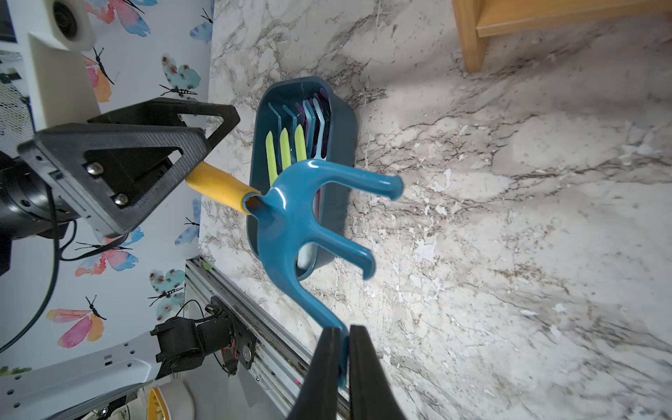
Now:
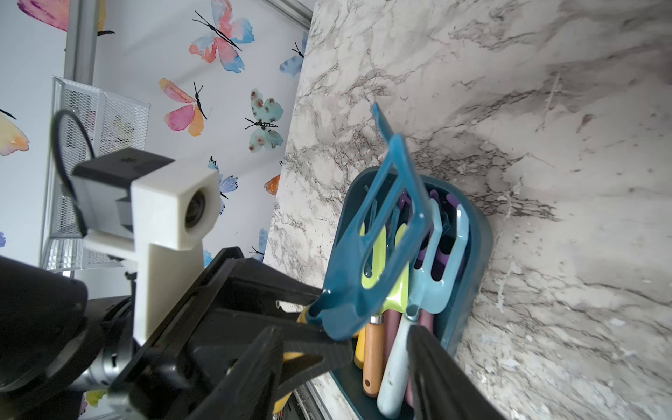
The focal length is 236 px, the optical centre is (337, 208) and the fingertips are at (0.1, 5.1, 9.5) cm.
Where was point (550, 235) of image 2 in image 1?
[385, 108]
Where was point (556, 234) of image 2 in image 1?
[388, 105]
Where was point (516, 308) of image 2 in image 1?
[374, 163]
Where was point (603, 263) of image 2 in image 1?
[408, 113]
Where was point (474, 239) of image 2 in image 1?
[334, 113]
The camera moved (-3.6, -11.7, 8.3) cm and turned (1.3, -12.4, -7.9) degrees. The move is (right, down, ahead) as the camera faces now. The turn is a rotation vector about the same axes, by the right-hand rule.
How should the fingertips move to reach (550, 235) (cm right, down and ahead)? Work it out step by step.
In image 1: (385, 108)
Lens distortion: small, but non-square pixels can throw off triangulation
Estimated depth ≈ 19.1 cm
Right of the camera ≈ 17.3 cm
Down from the camera ≈ 2.0 cm
From the fingertips = (right, down, depth) − fingertips = (17.3, 2.0, 19.1) − (0.1, 5.1, 9.5) = (17.2, -3.1, 9.6) cm
Is that point where the fingertips would close? no
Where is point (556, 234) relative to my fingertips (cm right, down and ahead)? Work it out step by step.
In image 1: (388, 105)
Lens distortion: small, but non-square pixels can throw off triangulation
Estimated depth ≈ 18.8 cm
Right of the camera ≈ 17.6 cm
Down from the camera ≈ 1.9 cm
From the fingertips = (right, down, depth) − fingertips = (17.6, 1.9, 18.8) − (0.1, 5.1, 9.5) = (17.5, -3.2, 9.3) cm
Is that point where the fingertips would close? no
